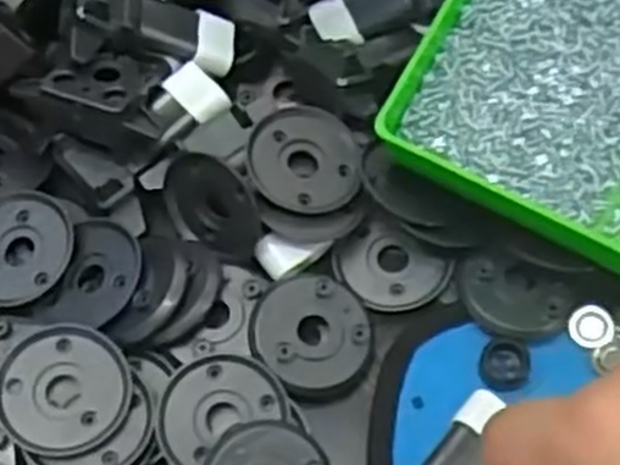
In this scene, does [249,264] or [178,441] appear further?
[249,264]

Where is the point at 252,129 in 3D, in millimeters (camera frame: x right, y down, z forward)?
(-21, -37, 342)

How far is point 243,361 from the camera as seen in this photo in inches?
12.40

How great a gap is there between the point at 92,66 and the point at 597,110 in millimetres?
178

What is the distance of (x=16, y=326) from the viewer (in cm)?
33.3

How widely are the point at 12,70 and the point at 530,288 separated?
0.653 ft

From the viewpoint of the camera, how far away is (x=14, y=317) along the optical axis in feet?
1.098

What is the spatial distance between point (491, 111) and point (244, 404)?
0.422 feet

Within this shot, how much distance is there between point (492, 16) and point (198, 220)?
12.6 centimetres

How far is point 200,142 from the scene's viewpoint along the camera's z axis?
13.46 inches

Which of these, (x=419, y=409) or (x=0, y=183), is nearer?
(x=419, y=409)

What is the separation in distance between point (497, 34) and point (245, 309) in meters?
0.128

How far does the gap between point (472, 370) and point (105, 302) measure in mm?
128

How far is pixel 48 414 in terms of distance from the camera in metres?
0.306

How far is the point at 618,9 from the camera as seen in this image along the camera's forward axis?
32.1cm

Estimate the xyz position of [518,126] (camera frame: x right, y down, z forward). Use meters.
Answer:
(0.070, -0.036, 0.320)

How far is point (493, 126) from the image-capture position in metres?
0.321

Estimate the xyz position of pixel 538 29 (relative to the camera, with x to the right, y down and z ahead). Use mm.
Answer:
(78, -69, 323)

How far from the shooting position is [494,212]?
1.057 feet

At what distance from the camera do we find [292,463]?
0.301m

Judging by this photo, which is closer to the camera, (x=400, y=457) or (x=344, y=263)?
(x=400, y=457)
